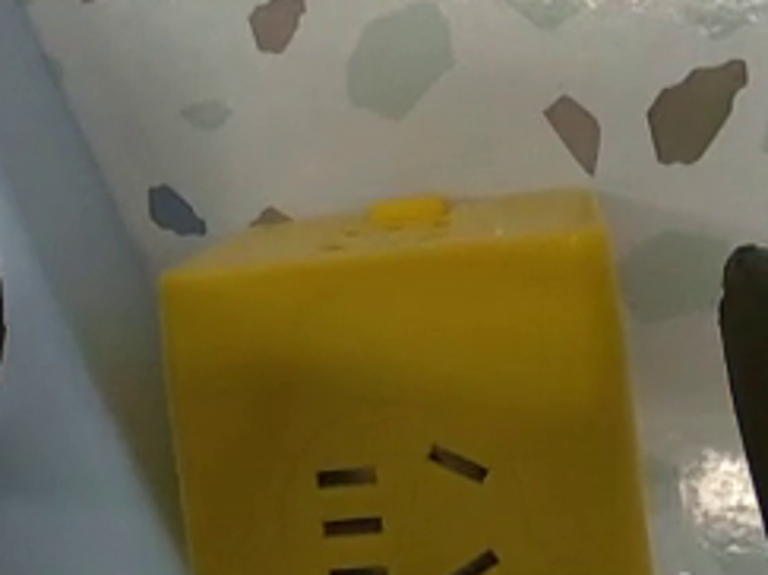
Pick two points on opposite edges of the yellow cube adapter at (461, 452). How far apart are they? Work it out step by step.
Actual size: about 5.7 cm
Edges: (184, 486), (632, 432)
Apparent size = sqrt((632 - 184)^2 + (486 - 432)^2) = 451 px
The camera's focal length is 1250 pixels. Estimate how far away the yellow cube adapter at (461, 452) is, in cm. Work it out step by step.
Depth = focal length * actual size / apparent size = 1250 * 5.7 / 451 = 15.8 cm
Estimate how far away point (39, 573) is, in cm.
17.8
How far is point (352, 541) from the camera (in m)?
0.156
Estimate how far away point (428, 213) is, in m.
0.194
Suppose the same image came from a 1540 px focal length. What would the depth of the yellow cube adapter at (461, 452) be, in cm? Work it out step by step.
Depth = focal length * actual size / apparent size = 1540 * 5.7 / 451 = 19.5 cm
